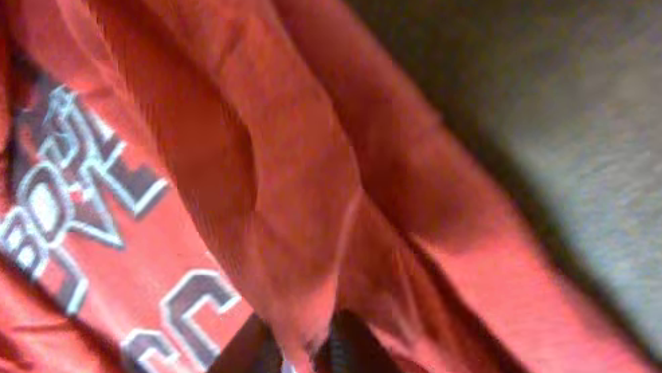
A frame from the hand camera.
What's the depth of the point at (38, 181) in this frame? 131 millimeters
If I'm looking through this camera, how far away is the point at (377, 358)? 70 millimeters
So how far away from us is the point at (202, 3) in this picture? 95 millimeters
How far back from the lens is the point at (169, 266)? 133 millimeters
